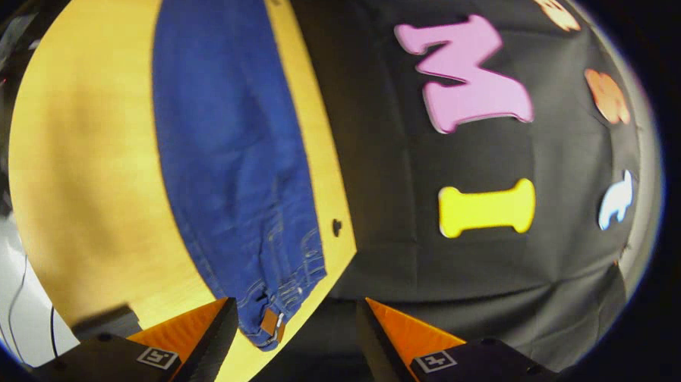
- How far away from the viewer does the point at (326,65) sit? [mm] No need to be exact. Return JSON.
- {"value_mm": 692}
- camera to the point at (375,158) distance pls
[mm] No need to be exact. Return JSON.
- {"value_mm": 727}
- So how far away from us is the point at (154,148) in this picture? [mm] No need to be exact. Return JSON.
- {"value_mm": 210}
- What depth does the camera see the point at (181,138) at? [mm] No need to be exact. Return JSON.
- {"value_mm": 245}
- What's the distance to the point at (132,242) from the camera position? [mm] No need to be exact. Return JSON.
- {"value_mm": 171}
- how far away is the point at (271,321) from the point at (132,242)
[mm] No need to be exact. Return JSON.
- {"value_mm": 256}
- For the point at (271,321) and the point at (462,317), which is farther from the camera? Return JSON.
- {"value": "point at (462,317)"}
- Report the point-to-point distance between the point at (154,148) and the point at (326,65). [mm] No need to be exact. Return JSON.
- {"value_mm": 652}
